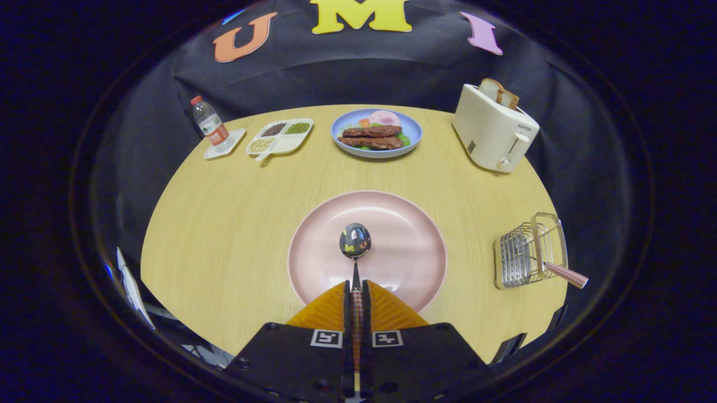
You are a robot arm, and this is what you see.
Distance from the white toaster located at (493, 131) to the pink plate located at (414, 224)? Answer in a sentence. distance from the pink plate located at (414, 224) to the white toaster located at (493, 131) is roughly 257 millimeters
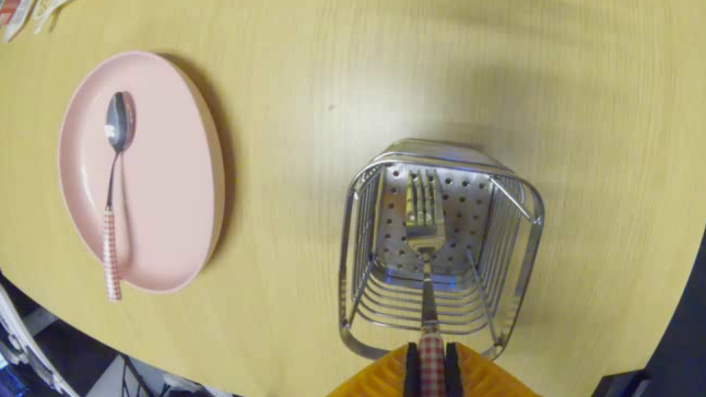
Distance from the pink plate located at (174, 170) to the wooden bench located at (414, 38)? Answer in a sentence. distance from the wooden bench located at (414, 38) to the pink plate located at (174, 170) is roughly 219 millimeters
